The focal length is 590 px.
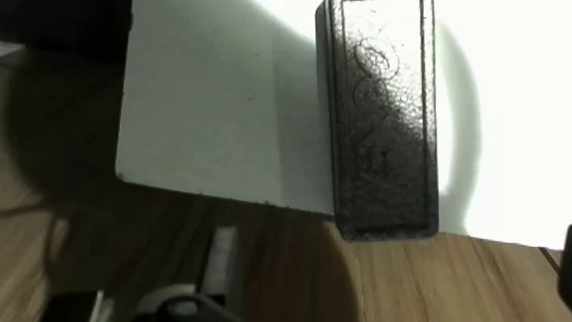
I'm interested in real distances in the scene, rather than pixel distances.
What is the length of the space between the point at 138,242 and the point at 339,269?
21.0 cm

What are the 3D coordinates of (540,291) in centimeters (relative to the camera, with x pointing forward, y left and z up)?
(65.9, -28.7, -14.7)

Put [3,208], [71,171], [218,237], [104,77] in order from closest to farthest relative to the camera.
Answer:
[218,237], [3,208], [71,171], [104,77]

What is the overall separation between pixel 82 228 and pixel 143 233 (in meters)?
0.06

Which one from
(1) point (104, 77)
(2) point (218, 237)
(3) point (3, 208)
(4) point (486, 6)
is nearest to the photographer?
(2) point (218, 237)

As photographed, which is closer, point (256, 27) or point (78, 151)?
point (256, 27)

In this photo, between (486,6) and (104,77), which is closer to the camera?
(486,6)

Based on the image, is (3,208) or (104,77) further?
(104,77)

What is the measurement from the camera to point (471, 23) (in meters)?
0.31

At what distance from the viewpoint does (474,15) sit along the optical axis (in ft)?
1.01

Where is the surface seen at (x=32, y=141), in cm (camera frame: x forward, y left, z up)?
(80.6, 34.1, 2.6)

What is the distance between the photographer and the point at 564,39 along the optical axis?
0.31m

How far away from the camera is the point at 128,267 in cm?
55.7

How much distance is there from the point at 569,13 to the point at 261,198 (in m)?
0.19

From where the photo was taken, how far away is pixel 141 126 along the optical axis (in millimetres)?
329

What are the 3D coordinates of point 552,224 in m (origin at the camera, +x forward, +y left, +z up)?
(0.317, -0.144, -0.034)

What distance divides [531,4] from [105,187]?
0.54 metres

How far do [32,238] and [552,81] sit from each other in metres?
0.48

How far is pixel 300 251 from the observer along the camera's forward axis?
649 mm

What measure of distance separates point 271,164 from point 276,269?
0.30 metres

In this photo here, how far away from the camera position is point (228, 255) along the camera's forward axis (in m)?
0.14

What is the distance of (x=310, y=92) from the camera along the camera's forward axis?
1.049 ft

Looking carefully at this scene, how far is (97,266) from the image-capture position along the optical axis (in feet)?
1.81
